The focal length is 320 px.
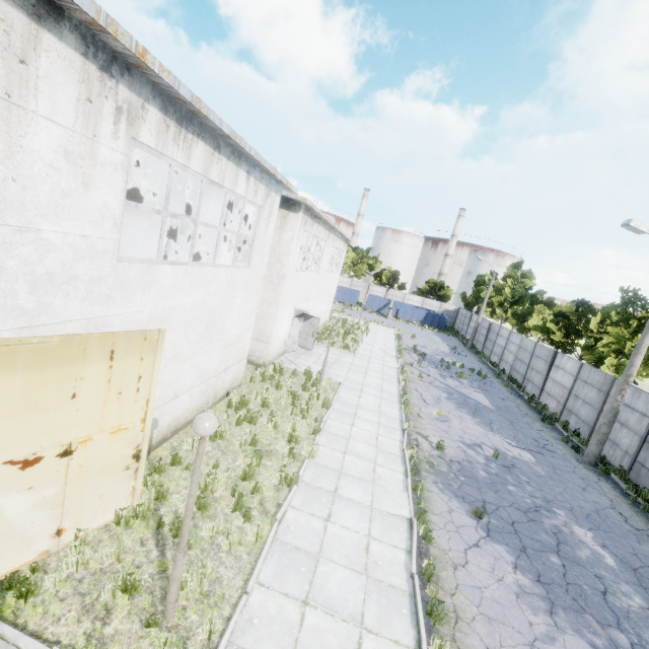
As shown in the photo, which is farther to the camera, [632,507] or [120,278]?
[632,507]

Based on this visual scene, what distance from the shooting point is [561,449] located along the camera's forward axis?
15.3 meters

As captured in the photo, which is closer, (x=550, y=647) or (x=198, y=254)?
(x=550, y=647)

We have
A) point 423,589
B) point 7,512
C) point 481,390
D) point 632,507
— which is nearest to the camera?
point 7,512

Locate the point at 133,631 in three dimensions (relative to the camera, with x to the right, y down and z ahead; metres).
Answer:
(-2.80, 4.49, 4.75)

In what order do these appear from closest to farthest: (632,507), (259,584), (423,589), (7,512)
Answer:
1. (7,512)
2. (259,584)
3. (423,589)
4. (632,507)

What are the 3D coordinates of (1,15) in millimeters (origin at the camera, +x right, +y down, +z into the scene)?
(-3408, -3258, 3424)

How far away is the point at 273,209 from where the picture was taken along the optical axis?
11.6 metres

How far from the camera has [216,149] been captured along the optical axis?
7539mm

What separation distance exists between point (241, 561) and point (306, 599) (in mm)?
1379

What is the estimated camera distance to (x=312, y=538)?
7.07 meters

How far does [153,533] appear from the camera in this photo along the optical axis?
6285 mm

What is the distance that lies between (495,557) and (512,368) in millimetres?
23162

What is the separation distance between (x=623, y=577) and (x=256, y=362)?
14.2 m

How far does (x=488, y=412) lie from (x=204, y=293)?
53.6ft

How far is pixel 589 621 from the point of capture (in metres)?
6.79

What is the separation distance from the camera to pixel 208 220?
12445 millimetres

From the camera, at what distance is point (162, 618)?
5000mm

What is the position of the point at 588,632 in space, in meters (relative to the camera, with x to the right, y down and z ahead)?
(5.32, 6.20, 6.54)

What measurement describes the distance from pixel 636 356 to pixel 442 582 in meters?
13.2

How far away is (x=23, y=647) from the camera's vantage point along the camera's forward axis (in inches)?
167

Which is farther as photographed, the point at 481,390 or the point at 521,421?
the point at 481,390

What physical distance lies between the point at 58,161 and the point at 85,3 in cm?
183
